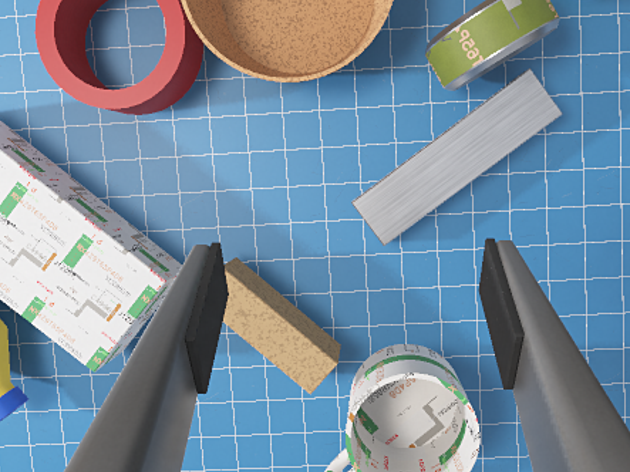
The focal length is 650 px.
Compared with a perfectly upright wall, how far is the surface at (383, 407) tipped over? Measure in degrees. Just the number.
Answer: 90
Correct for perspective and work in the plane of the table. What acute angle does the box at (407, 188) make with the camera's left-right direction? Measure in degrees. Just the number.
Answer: 37
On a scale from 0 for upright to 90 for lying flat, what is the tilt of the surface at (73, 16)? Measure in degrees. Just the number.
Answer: 0
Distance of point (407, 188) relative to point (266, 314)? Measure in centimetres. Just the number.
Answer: 13.3
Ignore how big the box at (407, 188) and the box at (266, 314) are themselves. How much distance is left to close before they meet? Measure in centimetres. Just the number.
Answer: 8.1
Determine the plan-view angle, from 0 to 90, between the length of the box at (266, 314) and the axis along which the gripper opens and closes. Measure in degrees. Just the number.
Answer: 41
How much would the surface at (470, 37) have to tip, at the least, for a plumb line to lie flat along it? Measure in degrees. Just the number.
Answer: 61
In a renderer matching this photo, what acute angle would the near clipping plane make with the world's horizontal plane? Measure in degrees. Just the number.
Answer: 8
